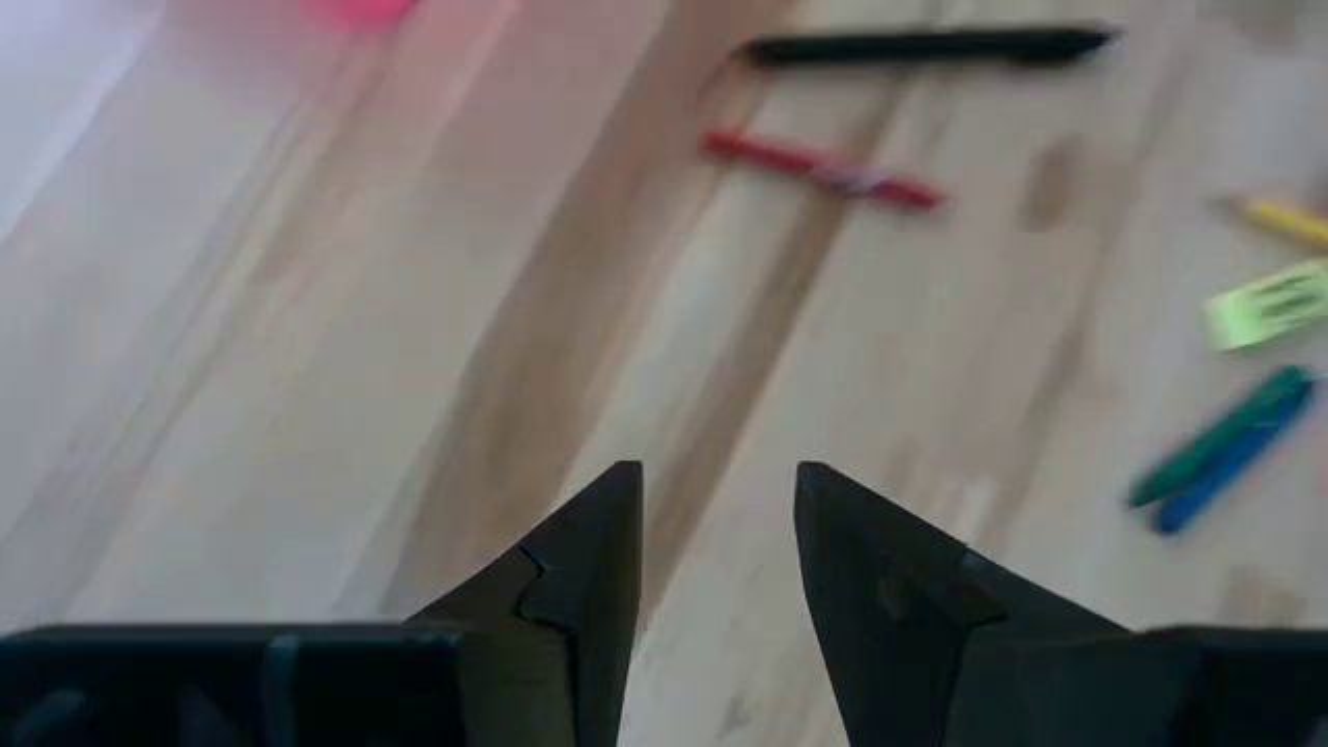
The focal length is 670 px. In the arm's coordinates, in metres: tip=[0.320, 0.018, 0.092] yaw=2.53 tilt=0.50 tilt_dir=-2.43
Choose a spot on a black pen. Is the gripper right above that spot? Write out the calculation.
Black pen: pixel (1044, 44)
Where the gripper would land: (658, 484)
Offset right in the image ≈ 0.140 m
Offset up in the image ≈ 0.157 m
Image right, in the arm's axes = (cos(yaw), sin(yaw)) = (cos(2.53), sin(2.53)) = (-0.819, 0.574)
Image up, in the arm's axes = (-sin(yaw), cos(yaw)) = (-0.574, -0.819)
Move = offset right × image right + offset up × image up = 0.140 × (-0.819, 0.574) + 0.157 × (-0.574, -0.819) = (-0.205, -0.048) m
New position = tip + move = (0.320, 0.018) + (-0.205, -0.048) = (0.115, -0.030) m
Distance to move = √((-0.205)² + (-0.048)²) = 0.211 m
Lined up (within 0.02 m)? 0.211 ≥ 0.02, so no
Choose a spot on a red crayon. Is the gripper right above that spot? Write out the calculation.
Red crayon: pixel (855, 179)
Where the gripper would land: (658, 484)
Offset right in the image ≈ 0.068 m
Offset up in the image ≈ 0.103 m
Image right, in the arm's axes = (cos(yaw), sin(yaw)) = (cos(2.53), sin(2.53)) = (-0.819, 0.574)
Image up, in the arm's axes = (-sin(yaw), cos(yaw)) = (-0.574, -0.819)
Move = offset right × image right + offset up × image up = 0.068 × (-0.819, 0.574) + 0.103 × (-0.574, -0.819) = (-0.115, -0.045) m
New position = tip + move = (0.320, 0.018) + (-0.115, -0.045) = (0.205, -0.027) m
Distance to move = √((-0.115)² + (-0.045)²) = 0.123 m
Lined up (within 0.02 m)? 0.123 ≥ 0.02, so no
